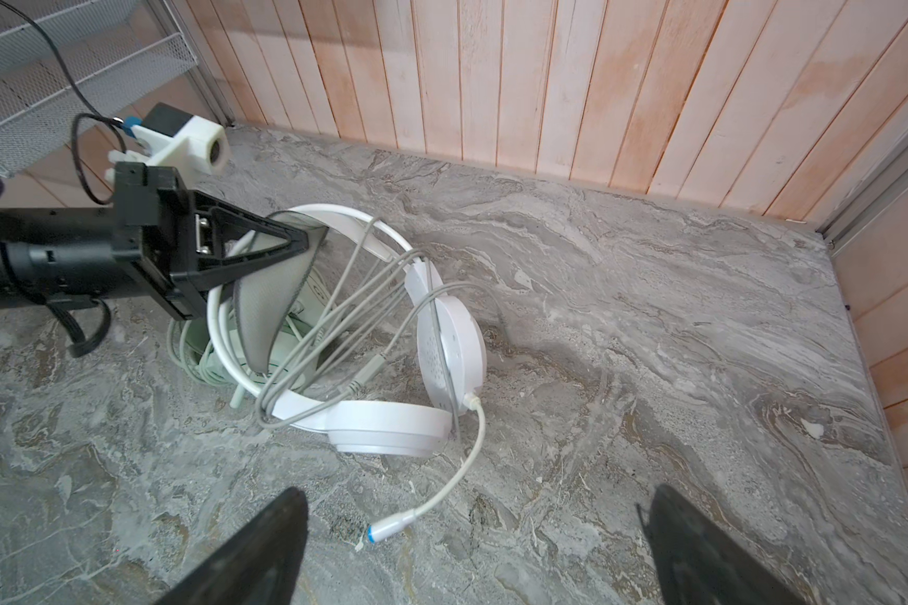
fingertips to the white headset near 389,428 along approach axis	4 inches.
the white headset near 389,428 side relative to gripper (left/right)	Left.
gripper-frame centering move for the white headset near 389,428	Left 2 inches, down 3 inches.
